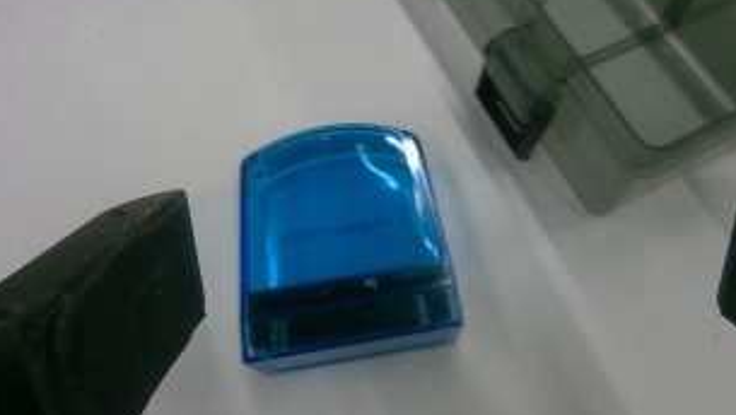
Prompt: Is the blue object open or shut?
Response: It looks shut.

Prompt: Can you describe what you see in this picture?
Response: A shiny translucent blue case lies on a pale surface between my dark gripper fingers, with part of a clear greyish divided container at the upper right.

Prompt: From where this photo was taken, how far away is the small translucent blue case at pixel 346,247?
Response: about 5.0 inches

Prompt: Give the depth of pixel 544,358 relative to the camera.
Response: about 5.1 inches

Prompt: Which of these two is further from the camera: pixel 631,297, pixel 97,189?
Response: pixel 97,189

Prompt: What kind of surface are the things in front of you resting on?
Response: They are resting on a plain, smooth, whitish surface.

